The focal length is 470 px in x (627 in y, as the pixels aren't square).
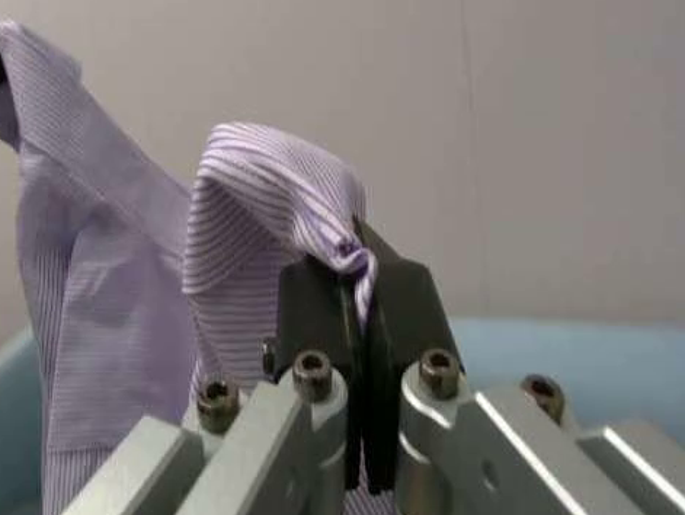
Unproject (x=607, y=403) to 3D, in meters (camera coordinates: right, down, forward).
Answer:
(0.264, 0.110, 0.496)

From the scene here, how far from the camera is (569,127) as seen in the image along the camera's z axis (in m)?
0.607

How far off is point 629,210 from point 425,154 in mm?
263

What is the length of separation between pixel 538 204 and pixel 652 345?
0.619ft

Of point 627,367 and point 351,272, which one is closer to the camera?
point 351,272

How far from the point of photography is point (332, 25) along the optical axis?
0.738 meters

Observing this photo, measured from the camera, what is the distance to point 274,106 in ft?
2.745

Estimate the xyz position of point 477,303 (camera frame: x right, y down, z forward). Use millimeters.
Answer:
(198, 50, 720)

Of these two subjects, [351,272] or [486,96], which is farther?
[486,96]

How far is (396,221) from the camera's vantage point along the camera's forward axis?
774 millimetres

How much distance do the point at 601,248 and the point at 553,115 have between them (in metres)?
0.138

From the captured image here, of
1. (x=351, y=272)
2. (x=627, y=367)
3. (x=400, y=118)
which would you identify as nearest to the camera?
(x=351, y=272)

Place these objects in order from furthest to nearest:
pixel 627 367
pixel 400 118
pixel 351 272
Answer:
1. pixel 400 118
2. pixel 627 367
3. pixel 351 272

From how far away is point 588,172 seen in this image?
0.608 meters

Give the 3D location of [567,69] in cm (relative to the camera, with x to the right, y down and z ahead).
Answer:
(26.9, -17.0, 59.1)

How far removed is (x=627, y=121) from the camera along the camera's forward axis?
57.3 cm

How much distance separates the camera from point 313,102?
2.584ft

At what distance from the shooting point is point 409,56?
690 millimetres

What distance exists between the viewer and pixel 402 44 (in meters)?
0.689

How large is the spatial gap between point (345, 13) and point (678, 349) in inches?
20.89

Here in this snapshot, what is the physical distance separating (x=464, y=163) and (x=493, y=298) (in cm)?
15.3

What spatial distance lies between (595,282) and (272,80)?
54.8cm
